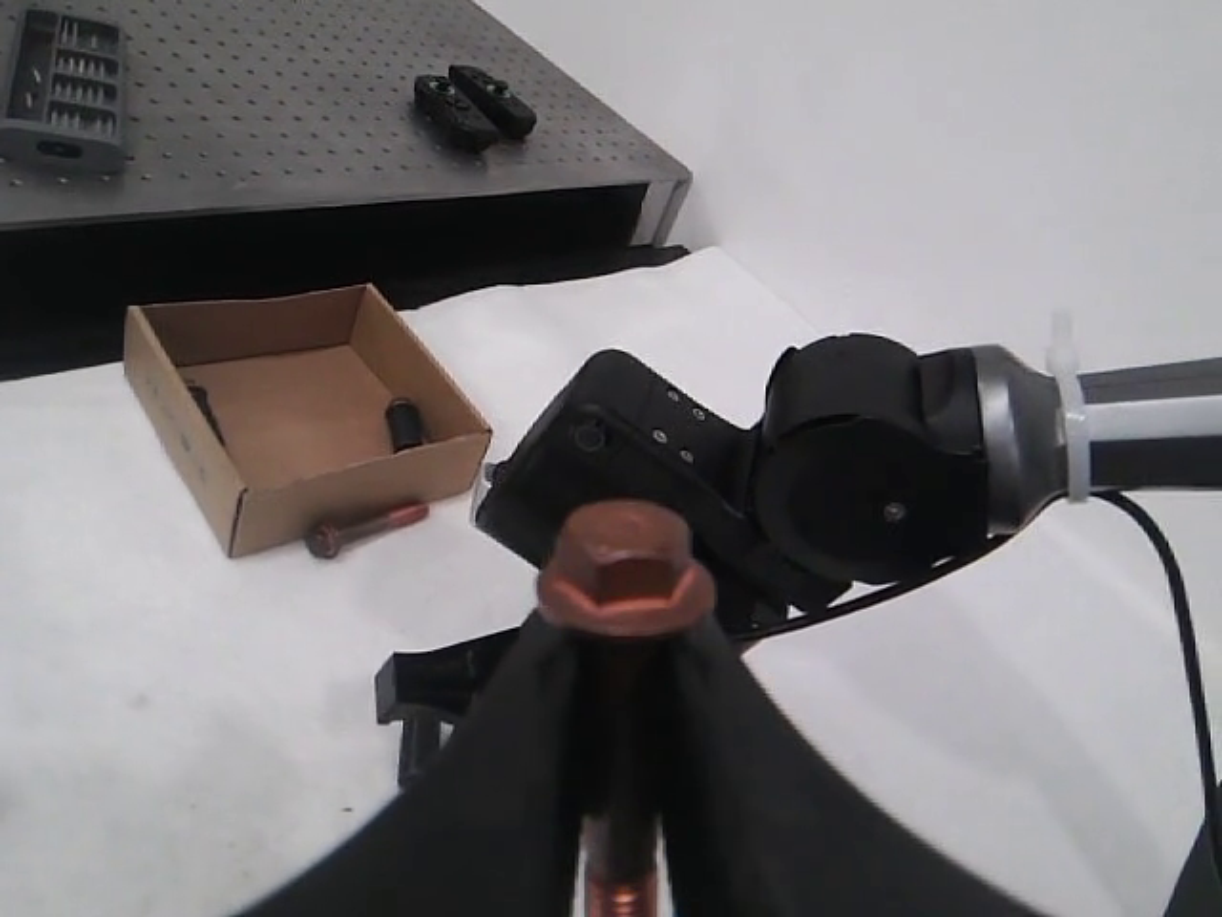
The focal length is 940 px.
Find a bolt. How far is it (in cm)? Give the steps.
Position in the image: (329, 539)
Edges: (306, 545), (420, 520)
Apparent size = √((420 - 306)² + (545 - 520)²) = 117 px
Actual size ≈ 6.7 cm
Depth = focal length · actual size / apparent size = 940 · 6.7 / 117 = 53.8 cm
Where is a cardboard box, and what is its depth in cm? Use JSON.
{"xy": [302, 373], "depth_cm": 60.1}
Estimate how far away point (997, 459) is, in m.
0.279
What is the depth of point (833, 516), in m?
0.291
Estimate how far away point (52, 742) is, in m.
0.384
